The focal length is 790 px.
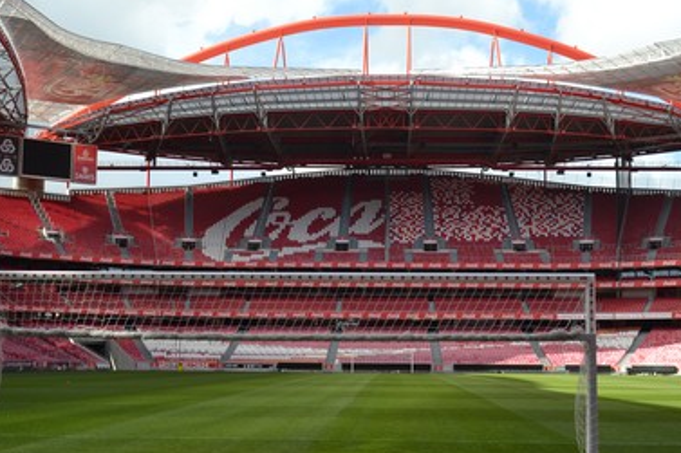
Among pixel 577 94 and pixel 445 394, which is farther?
pixel 577 94

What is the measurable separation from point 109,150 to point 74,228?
25.5ft

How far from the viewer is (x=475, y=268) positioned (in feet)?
192

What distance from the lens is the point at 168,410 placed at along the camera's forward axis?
17.4 meters

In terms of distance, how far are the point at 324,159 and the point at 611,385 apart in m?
34.2

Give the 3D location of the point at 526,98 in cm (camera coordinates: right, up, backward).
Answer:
(1119, 766, -4780)

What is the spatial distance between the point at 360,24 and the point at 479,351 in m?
24.5

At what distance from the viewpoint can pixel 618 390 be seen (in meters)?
27.5

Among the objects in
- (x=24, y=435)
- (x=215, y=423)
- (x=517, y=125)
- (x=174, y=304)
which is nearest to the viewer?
(x=24, y=435)

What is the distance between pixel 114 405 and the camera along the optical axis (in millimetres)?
18820

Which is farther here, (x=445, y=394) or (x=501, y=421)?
(x=445, y=394)

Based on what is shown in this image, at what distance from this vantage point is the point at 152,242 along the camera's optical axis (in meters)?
62.4

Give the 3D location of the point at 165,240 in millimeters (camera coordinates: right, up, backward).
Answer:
(-13924, -1193, -62753)

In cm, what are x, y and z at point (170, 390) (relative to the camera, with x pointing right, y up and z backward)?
(-553, -536, -2532)

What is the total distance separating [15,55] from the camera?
123ft

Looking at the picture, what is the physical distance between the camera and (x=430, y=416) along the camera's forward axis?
16.5m

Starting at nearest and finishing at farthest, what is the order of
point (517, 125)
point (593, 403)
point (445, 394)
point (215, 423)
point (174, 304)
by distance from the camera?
point (593, 403) < point (215, 423) < point (445, 394) < point (174, 304) < point (517, 125)

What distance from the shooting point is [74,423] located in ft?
46.9

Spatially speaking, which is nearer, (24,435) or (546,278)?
(546,278)

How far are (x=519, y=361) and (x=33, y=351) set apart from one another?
3111 cm

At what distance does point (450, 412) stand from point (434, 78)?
31.0 metres

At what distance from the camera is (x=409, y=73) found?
46704 millimetres

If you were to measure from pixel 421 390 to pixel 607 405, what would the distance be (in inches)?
307
